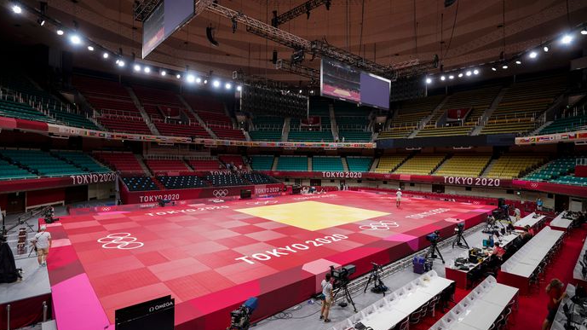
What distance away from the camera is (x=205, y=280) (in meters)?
9.34

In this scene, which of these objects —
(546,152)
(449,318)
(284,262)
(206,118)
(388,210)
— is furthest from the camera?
(206,118)

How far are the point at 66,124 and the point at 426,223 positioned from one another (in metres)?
28.6

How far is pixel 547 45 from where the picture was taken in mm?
18187

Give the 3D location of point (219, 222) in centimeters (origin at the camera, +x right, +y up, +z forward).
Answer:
(-450, -348, 1788)

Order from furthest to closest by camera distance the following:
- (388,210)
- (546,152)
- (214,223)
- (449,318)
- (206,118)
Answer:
(206,118) → (546,152) → (388,210) → (214,223) → (449,318)

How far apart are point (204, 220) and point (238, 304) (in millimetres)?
11304

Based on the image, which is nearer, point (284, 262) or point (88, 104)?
point (284, 262)

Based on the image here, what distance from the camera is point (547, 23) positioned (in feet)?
73.5

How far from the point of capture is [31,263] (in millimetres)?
10431

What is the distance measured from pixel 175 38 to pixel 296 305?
2725 cm

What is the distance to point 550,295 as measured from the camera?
7484 millimetres

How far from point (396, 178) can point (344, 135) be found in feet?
35.7

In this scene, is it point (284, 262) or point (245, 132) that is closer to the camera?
point (284, 262)

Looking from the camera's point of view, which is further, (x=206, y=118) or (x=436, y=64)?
(x=206, y=118)

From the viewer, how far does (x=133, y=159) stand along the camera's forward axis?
31.7 m

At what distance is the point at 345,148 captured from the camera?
1751 inches

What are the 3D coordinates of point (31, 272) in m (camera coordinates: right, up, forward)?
(-8.60, -3.54, 9.66)

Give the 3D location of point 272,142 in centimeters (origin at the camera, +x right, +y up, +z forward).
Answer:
(-287, 295, 3995)

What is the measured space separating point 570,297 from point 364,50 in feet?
91.2

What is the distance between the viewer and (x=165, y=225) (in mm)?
16774

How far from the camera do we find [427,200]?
28.9 m

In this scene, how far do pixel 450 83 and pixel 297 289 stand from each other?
39.8 meters
